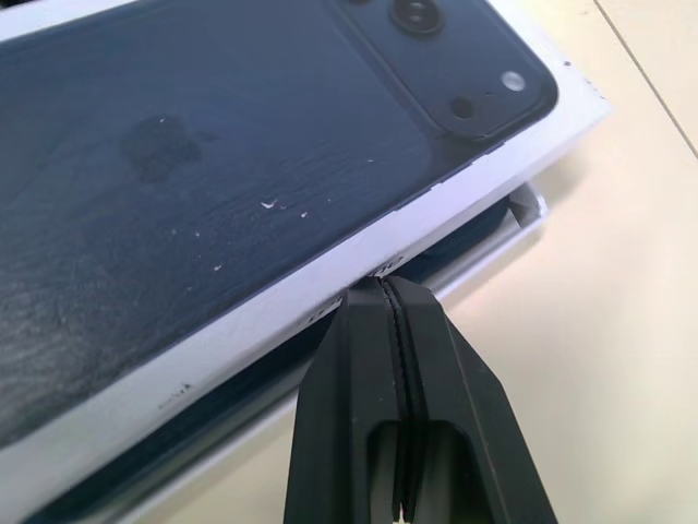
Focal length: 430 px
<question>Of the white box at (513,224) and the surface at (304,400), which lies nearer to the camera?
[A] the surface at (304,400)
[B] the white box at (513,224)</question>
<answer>[A] the surface at (304,400)</answer>
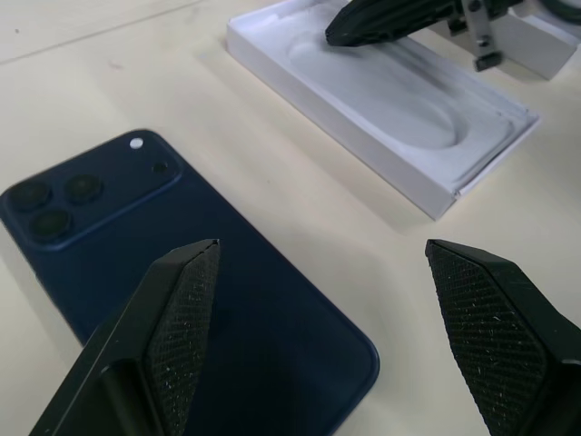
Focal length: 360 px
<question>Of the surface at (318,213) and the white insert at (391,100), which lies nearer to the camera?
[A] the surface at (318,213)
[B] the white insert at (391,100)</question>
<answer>[A] the surface at (318,213)</answer>
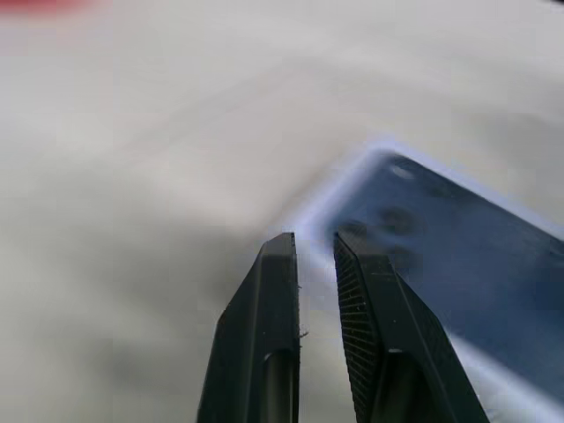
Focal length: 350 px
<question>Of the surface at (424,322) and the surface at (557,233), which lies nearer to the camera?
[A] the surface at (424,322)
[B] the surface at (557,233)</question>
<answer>[A] the surface at (424,322)</answer>
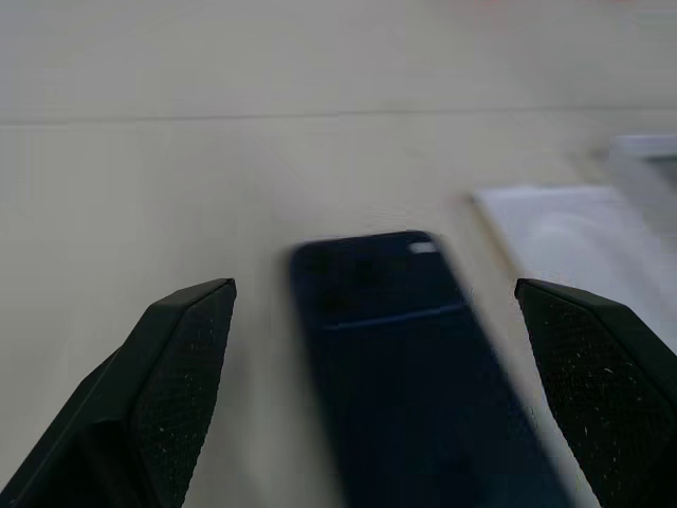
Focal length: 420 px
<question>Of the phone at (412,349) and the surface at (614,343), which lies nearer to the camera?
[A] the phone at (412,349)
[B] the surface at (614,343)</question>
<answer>[B] the surface at (614,343)</answer>
